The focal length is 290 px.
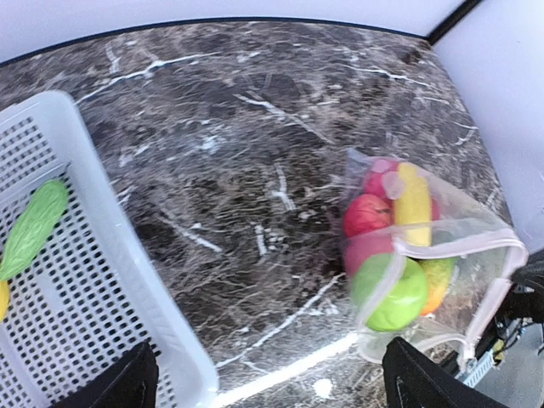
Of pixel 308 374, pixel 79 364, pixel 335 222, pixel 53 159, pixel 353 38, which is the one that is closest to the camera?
pixel 79 364

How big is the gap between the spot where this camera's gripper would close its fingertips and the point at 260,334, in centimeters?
26.4

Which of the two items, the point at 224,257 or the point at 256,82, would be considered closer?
the point at 224,257

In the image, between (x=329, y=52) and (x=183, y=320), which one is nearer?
(x=183, y=320)

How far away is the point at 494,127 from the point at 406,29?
1.213 ft

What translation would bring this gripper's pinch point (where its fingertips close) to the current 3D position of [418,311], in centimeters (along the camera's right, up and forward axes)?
(14.1, -4.5, 14.1)

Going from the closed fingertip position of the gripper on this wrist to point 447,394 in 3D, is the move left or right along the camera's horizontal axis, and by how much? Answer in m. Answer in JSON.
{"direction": "right", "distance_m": 0.044}

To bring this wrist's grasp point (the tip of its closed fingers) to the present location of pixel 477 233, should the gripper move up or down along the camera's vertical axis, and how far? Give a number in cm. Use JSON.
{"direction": "up", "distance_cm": 3.4}

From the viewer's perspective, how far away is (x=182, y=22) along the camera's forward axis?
425mm

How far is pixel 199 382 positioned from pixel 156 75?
398 millimetres

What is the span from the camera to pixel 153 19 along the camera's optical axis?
41.4 cm

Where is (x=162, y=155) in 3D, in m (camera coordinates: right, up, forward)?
(-0.131, 0.063, 0.357)

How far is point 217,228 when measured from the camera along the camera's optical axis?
355mm

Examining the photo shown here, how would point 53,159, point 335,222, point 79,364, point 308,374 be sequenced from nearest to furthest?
point 79,364
point 53,159
point 308,374
point 335,222

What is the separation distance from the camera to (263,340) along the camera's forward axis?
0.333 meters

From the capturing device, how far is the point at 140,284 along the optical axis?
23.5 cm

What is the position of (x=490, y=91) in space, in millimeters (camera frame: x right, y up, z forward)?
(633, 319, 604)

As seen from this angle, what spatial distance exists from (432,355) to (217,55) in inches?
24.41

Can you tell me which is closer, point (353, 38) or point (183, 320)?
point (183, 320)

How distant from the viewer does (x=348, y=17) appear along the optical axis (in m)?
0.561

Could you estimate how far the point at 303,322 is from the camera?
0.354 metres

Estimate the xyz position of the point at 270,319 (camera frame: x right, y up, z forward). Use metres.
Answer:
(0.008, -0.141, 0.344)

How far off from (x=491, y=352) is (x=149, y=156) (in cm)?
76.0

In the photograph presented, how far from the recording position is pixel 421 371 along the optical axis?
0.065 meters

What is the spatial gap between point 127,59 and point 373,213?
421mm

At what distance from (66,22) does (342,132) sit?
0.498 metres

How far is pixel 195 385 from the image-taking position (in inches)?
8.39
